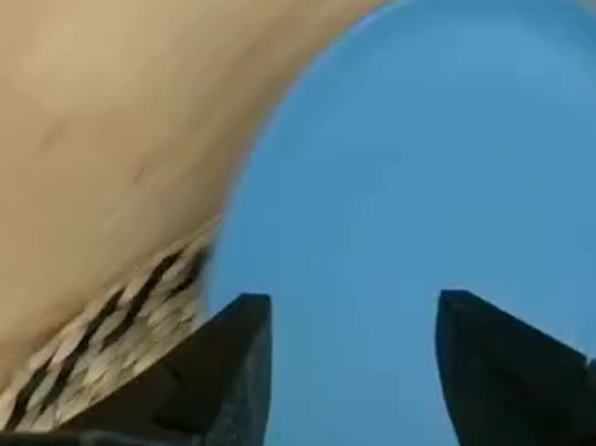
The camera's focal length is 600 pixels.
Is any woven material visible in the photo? Yes, some woven material can be seen at the lower left.
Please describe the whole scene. A smooth blue object that looks like a plate fills much of the view, with two dark gripper fingers in front of it. A light brown, wood-like surface is at the upper left, and a woven tan mat with black stripes lies at the lower left.
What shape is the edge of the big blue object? Its visible edge is a smooth curve, as if it were round or oval.
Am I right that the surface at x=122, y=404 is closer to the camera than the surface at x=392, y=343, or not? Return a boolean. true
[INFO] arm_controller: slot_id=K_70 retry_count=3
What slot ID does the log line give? The slot ID is K_70.
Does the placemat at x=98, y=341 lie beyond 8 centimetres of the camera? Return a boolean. true
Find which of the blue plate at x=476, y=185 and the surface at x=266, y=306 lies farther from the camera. the blue plate at x=476, y=185
